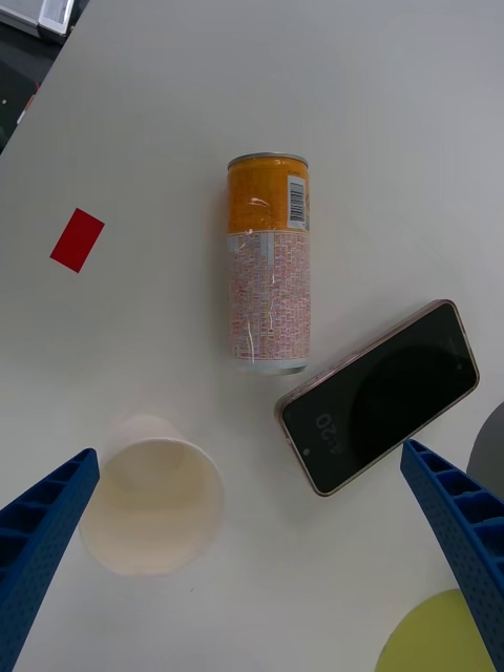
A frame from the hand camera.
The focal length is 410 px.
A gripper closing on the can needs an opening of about 5.1 cm.
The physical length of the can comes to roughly 12.9 cm.
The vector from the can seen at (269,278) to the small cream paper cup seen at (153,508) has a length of 16.0 cm.
